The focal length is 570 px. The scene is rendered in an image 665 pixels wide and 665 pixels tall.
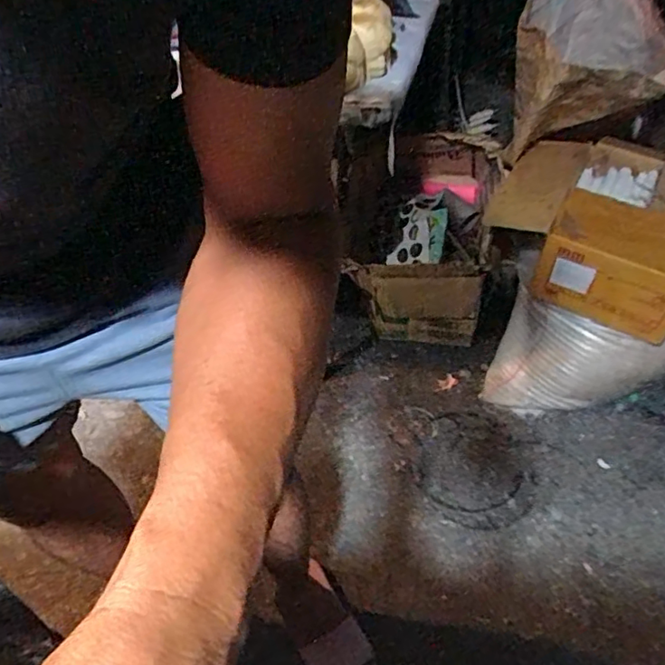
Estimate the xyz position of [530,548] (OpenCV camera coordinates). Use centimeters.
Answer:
(36.0, 39.2, 103.1)

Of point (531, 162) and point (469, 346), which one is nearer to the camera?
point (531, 162)

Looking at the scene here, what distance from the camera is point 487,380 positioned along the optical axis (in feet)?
4.18

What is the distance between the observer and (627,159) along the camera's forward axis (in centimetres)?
113.6

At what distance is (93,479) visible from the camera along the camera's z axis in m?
0.80

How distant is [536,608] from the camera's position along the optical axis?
3.176 feet

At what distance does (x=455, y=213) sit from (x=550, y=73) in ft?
1.23

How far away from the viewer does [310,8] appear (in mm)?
300

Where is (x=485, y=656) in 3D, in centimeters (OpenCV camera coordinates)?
(25.1, 53.1, 93.5)

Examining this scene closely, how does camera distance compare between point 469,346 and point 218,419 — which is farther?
point 469,346

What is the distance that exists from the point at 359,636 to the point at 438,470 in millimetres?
345

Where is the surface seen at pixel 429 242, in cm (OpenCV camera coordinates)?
(21.0, -19.5, 122.7)

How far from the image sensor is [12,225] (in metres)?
0.41

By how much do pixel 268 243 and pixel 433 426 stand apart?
38.63 inches

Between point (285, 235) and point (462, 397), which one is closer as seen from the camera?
point (285, 235)

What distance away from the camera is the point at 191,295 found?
321 mm

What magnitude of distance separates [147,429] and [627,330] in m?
1.02

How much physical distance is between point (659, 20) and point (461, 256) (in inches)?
21.70

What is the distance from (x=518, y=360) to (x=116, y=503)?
82.5 centimetres

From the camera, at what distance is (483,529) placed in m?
1.06

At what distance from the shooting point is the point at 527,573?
1.00m

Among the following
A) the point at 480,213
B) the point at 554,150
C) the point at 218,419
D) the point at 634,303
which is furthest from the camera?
the point at 480,213

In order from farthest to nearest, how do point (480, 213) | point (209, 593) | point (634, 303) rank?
point (480, 213)
point (634, 303)
point (209, 593)
